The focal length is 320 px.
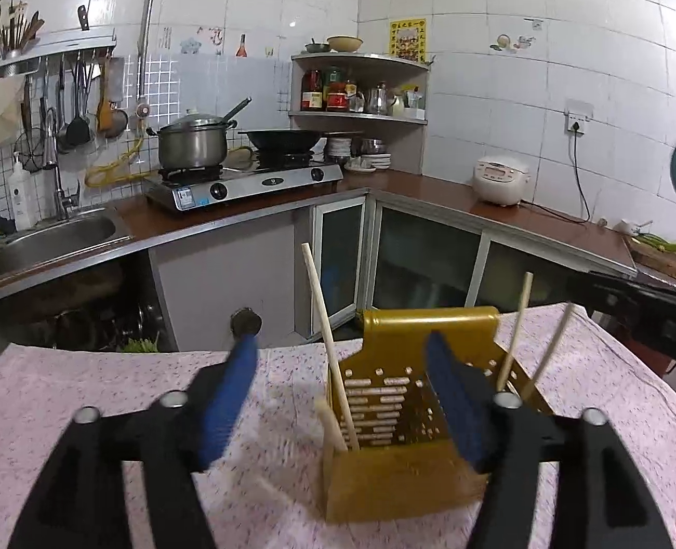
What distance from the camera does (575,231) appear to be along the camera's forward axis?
1.000m

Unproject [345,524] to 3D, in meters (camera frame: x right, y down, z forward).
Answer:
(0.006, 0.210, 0.209)

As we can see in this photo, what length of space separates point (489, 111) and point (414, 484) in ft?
5.529

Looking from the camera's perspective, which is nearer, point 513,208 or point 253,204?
point 253,204

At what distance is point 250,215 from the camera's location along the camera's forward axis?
3.033 feet

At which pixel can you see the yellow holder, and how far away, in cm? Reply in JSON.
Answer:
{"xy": [392, 451], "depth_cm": 15.7}

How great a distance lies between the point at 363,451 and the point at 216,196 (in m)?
0.889

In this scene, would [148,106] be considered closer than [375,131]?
Yes

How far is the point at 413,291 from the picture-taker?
140.8cm

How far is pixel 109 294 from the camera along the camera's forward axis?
0.745 metres

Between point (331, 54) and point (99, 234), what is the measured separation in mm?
1331

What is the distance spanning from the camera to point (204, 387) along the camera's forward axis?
8.2 cm

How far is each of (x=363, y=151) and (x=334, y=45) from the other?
643 millimetres

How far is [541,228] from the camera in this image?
0.981 meters

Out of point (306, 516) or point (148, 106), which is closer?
point (306, 516)

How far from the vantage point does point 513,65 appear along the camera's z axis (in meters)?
1.167

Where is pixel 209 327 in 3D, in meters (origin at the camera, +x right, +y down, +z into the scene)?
(-0.442, 0.186, 1.035)

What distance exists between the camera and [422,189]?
137.6 cm
